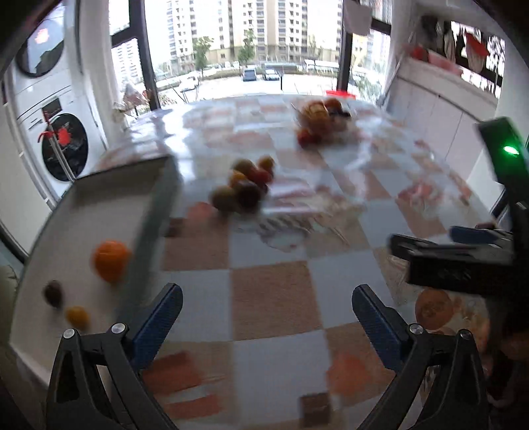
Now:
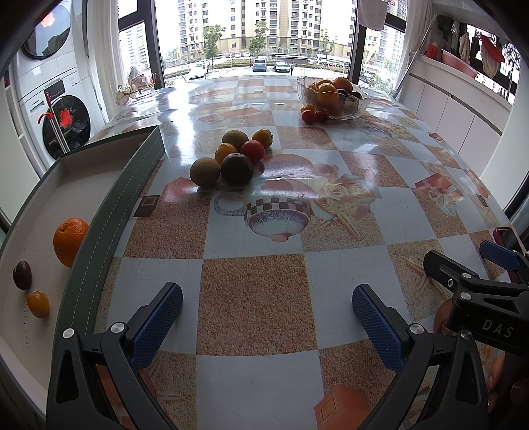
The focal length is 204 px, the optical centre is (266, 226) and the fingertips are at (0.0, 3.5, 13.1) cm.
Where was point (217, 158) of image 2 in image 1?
[231, 185]
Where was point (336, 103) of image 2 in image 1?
[327, 125]
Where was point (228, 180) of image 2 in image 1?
[242, 204]
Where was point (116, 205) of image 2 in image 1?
[148, 228]
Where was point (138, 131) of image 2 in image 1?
[153, 159]
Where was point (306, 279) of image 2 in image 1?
[311, 278]
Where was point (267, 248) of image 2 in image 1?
[278, 257]
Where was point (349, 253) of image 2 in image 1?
[343, 257]
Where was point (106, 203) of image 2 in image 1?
[140, 226]
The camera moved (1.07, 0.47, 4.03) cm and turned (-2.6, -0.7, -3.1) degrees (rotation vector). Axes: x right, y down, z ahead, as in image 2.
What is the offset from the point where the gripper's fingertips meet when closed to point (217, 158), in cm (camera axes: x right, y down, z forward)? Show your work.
Match in image 1: (231, 185)
Lens distortion: too large to triangulate
Depth by eye ≈ 17.6 cm
Right of the camera ≈ -4.5 cm
Down from the camera ≈ -6.2 cm
Offset = (right, down, depth) - fingertips = (-4.5, -6.2, 17.6) - (0.0, 3.5, 13.1) = (-4.5, -9.7, 4.5) cm
Would the fingertips close on that exact spot? no
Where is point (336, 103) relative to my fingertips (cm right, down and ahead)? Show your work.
Match in image 1: (327, 125)
Lens distortion: too large to triangulate
Depth by eye ≈ 24.9 cm
Right of the camera ≈ 10.2 cm
Down from the camera ≈ -18.1 cm
Offset = (right, down, depth) - fingertips = (10.2, -18.1, 24.9) - (0.0, 3.5, 13.1) = (10.2, -21.6, 11.8) cm
Would the fingertips close on that exact spot? no
